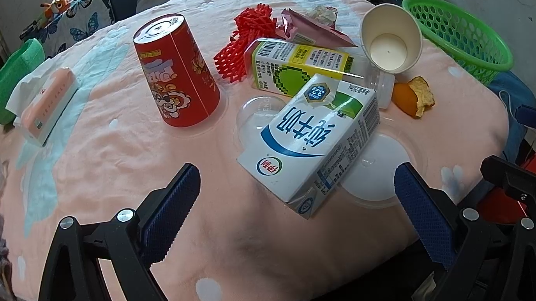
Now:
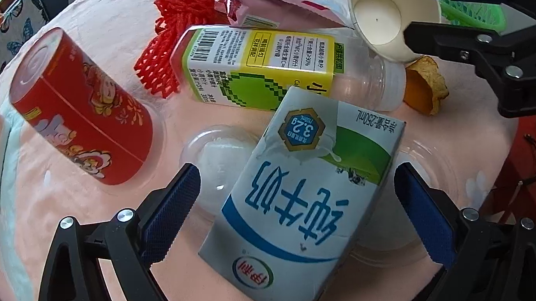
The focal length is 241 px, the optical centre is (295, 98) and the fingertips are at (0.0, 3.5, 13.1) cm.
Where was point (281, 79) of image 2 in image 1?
[311, 72]
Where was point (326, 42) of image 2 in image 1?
[343, 55]
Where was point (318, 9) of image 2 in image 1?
[340, 34]
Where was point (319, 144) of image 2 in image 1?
[325, 99]
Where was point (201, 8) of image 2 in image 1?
[267, 28]
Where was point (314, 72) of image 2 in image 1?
[331, 70]
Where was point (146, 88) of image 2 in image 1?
[220, 73]
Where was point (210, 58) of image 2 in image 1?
[270, 55]
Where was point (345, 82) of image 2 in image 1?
[350, 78]
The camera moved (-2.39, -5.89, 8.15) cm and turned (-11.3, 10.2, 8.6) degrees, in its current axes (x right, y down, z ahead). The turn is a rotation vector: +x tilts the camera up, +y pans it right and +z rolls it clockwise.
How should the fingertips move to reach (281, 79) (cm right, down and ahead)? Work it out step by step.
Match in image 1: (311, 72)
Lens distortion: small
Without the rotation = (311, 72) rotated by (11.3, -10.2, -8.6) degrees = (260, 23)
Disparity in y = 23 - 79 = -56 px
Pixels from centre = 23 - 98 = -75 px
Depth = (focal length * move down - pixels from centre * move ahead) / disparity = (241 * (-5.89) - (-75) * 8.15) / (-56) = (-1419.49 - (-611.25)) / (-56) = -808.24 / (-56) = 14.4 cm
Right of the camera = (x - centre x) * depth / focal length = (281 - 295) * 14.4 / 241 = -0.8 cm
Down from the camera = (y - centre y) * depth / focal length = (79 - 98) * 14.4 / 241 = -1.1 cm
From the fingertips = (right, down, depth) - fingertips = (-0.8, -1.1, 14.4) - (0.0, 3.5, 13.1) = (-0.8, -4.6, 1.3) cm
Between the fingers? no
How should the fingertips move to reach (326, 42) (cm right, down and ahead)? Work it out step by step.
Match in image 1: (343, 55)
Lens distortion: small
Without the rotation = (343, 55) rotated by (11.3, -10.2, -8.6) degrees = (290, 1)
Disparity in y = 1 - 42 = -41 px
Pixels from centre = 1 - 98 = -97 px
Depth = (focal length * move down - pixels from centre * move ahead) / disparity = (241 * (-5.89) - (-97) * 8.15) / (-41) = (-1419.49 - (-790.55)) / (-41) = -628.94 / (-41) = 15.3 cm
Right of the camera: about 2.1 cm
Down from the camera: about -3.7 cm
From the fingertips = (right, down, depth) - fingertips = (2.1, -3.7, 15.3) - (0.0, 3.5, 13.1) = (2.1, -7.2, 2.2) cm
Between the fingers? no
